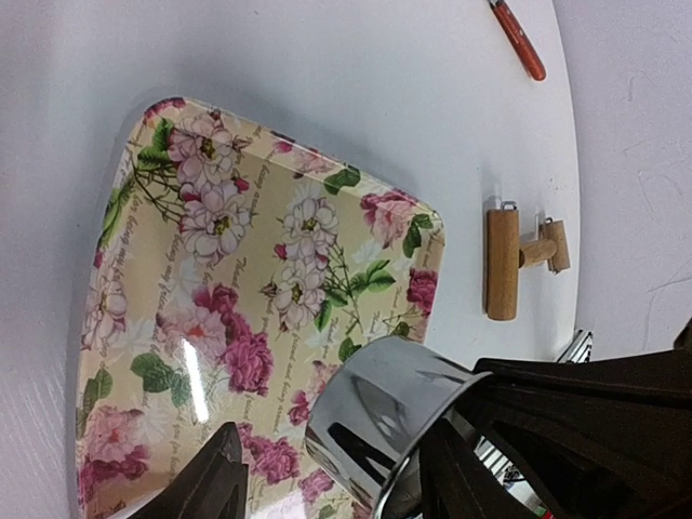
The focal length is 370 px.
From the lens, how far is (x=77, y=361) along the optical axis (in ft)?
0.44

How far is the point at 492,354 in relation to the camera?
14.27 inches

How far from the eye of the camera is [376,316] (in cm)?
24.1

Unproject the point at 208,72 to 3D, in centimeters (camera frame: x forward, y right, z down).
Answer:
(16.2, -6.5, -9.0)

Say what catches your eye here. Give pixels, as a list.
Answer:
- metal ring cutter [384,417]

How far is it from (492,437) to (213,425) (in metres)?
0.14

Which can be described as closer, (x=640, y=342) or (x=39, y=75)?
(x=39, y=75)

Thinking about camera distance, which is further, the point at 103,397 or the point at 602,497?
the point at 103,397

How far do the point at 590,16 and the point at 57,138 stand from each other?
761 mm

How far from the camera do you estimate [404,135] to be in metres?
0.25

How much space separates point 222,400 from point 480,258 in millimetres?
255

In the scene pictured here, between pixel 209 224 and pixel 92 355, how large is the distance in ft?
0.27

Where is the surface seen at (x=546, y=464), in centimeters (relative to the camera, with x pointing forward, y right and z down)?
(9.8, 7.2, 7.2)

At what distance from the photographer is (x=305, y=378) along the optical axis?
0.21 m

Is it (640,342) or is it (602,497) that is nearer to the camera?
(602,497)

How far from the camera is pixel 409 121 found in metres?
0.25

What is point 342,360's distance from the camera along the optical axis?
0.737 ft

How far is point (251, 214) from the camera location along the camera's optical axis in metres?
0.18
